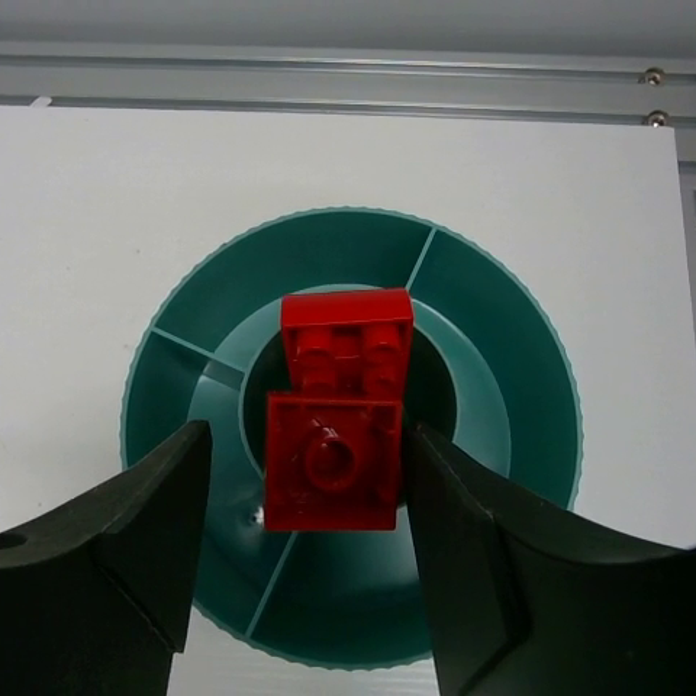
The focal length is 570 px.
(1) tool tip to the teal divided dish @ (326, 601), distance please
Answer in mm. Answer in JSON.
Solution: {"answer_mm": 92}
